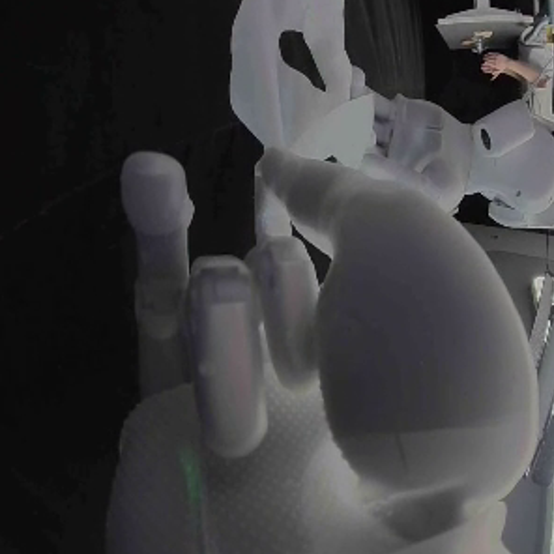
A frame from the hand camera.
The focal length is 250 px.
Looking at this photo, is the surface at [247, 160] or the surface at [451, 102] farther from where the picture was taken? The surface at [451, 102]
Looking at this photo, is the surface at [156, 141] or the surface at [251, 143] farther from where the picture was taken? The surface at [251, 143]
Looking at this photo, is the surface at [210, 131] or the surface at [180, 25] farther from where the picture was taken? The surface at [210, 131]
